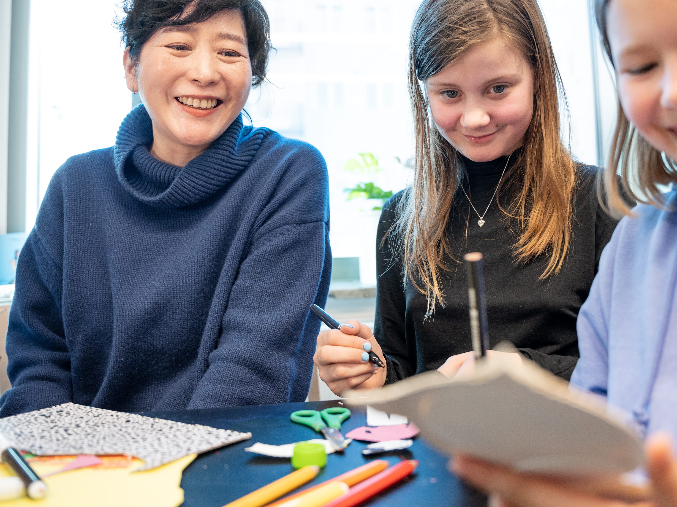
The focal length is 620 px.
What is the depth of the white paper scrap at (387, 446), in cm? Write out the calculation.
Opposite edges: (362, 450), (412, 442)
Real size parallel to the image plane ≈ 5.2 cm
Size in pixels = √((412 − 362)² + (450 − 442)²) = 51 px
Distance = focal length × real size / size in pixels = 620 × 5.2 / 51 = 63.2 cm
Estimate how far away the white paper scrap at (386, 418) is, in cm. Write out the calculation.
Opposite edges: (366, 412), (407, 423)
Real size parallel to the image plane ≈ 5.0 cm
Size in pixels = √((407 − 366)² + (423 − 412)²) = 42 px
Distance = focal length × real size / size in pixels = 620 × 5.0 / 42 = 73.8 cm
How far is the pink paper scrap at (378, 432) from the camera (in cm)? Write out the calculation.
Opposite edges: (345, 436), (419, 430)
Real size parallel to the image plane ≈ 8.0 cm
Size in pixels = √((419 − 345)² + (436 − 430)²) = 74 px
Distance = focal length × real size / size in pixels = 620 × 8.0 / 74 = 67.0 cm
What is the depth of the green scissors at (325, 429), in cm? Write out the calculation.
Opposite edges: (296, 411), (347, 445)
Real size parallel to the image plane ≈ 7.0 cm
Size in pixels = √((347 − 296)² + (445 − 411)²) = 61 px
Distance = focal length × real size / size in pixels = 620 × 7.0 / 61 = 71.1 cm
